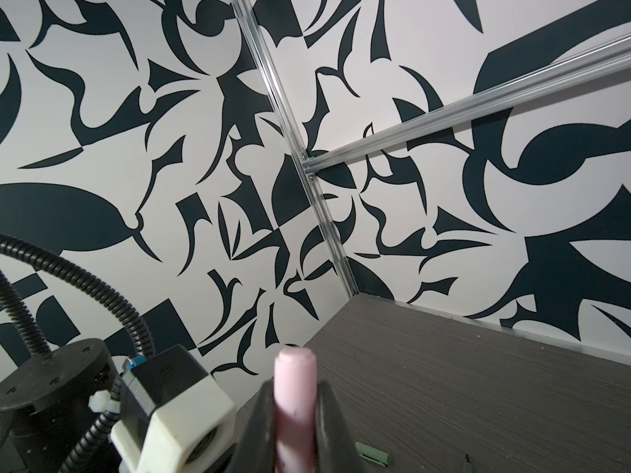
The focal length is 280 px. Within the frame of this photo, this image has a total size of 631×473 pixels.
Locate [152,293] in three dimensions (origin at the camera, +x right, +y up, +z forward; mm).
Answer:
(-366, -120, 604)

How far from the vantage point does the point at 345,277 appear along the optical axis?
0.92 metres

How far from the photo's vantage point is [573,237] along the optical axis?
46.2cm

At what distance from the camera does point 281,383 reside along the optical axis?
0.08 metres

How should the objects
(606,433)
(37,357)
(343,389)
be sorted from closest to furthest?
1. (37,357)
2. (606,433)
3. (343,389)

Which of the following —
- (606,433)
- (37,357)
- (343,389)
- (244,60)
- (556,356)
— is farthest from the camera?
(244,60)

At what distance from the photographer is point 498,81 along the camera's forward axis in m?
0.43

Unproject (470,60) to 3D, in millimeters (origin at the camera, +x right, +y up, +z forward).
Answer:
(233, 250, 444)

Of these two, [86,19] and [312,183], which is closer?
[86,19]

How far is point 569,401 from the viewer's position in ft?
1.42

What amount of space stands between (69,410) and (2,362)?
52.8 centimetres

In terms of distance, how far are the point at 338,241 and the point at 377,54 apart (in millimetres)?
495

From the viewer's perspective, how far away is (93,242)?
53.7 centimetres

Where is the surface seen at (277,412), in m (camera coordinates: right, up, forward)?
(-0.011, -0.047, 0.080)

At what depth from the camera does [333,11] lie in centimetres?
55.8

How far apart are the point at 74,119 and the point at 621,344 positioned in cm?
102.2

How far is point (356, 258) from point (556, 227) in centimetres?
48.0

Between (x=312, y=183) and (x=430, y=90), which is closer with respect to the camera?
(x=430, y=90)

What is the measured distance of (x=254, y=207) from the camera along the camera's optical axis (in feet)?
2.45

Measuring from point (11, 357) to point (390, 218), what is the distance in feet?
2.64

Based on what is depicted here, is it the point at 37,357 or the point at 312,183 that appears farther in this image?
the point at 312,183

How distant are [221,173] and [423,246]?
517 millimetres

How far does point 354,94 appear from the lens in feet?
2.00
